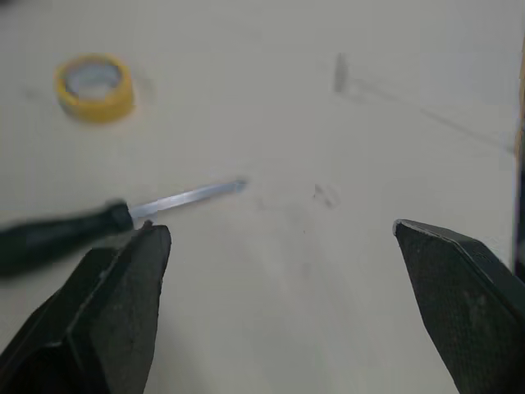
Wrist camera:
Suppose the image is mirrored top-to-bottom; is the screwdriver located at (28, 244) then positioned lower in it than the tape roll located at (93, 86)? No
With x increasing rightward, is the step dx from the image centre to the screwdriver located at (28, 244) positive? No
Would the screwdriver located at (28, 244) get closer to the centre if the camera's view shifted right? No
